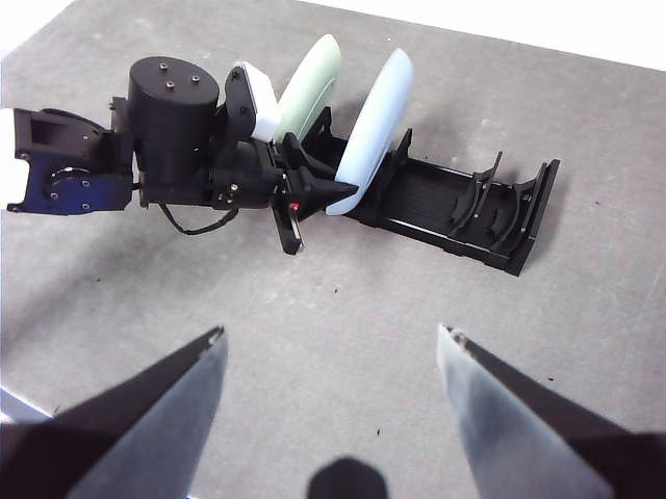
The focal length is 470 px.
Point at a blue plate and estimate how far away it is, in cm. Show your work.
Position in the image: (369, 125)
Edge pixels: (340, 214), (405, 53)
Apparent size = sqrt((405 - 340)^2 + (214 - 53)^2) = 174 px
Real size ≈ 17.8 cm
Distance from the camera = focal length * real size / apparent size = 470 * 17.8 / 174 = 48.1 cm
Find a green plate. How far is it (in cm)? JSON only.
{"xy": [310, 87], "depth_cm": 50.3}
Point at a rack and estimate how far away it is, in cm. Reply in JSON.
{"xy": [458, 213], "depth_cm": 58.3}
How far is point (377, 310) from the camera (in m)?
0.541
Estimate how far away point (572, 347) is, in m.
0.500
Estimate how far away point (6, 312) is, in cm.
57.7
